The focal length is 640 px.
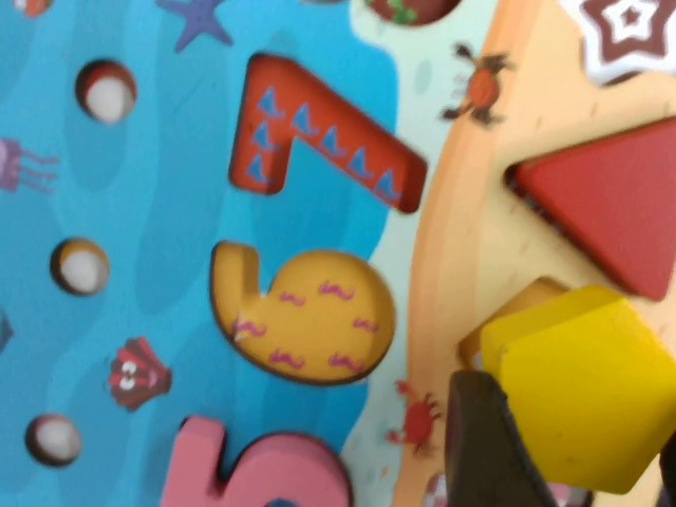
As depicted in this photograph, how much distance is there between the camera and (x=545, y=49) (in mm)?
132

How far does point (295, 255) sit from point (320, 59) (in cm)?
4.1

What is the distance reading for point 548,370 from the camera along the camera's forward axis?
11.2cm

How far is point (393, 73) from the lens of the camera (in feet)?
0.44

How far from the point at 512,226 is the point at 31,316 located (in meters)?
0.11

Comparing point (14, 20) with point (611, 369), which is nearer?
point (611, 369)

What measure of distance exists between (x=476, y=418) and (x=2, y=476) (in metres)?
0.12

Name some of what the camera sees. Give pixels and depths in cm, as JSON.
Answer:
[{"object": "red triangle", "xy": [613, 201], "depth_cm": 12.8}]

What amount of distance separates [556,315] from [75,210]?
0.330ft

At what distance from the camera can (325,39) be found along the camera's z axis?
13.3 centimetres

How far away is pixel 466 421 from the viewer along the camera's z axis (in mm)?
92

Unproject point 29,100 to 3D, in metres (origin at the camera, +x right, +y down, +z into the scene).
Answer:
(-0.066, -0.034, 0.137)

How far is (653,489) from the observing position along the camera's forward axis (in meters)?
0.14

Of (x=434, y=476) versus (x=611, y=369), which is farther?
(x=434, y=476)

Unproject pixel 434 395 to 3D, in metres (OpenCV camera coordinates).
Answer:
(0.021, 0.030, 0.142)

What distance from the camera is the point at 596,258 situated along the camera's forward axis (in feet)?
0.44

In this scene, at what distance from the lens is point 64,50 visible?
0.14 m
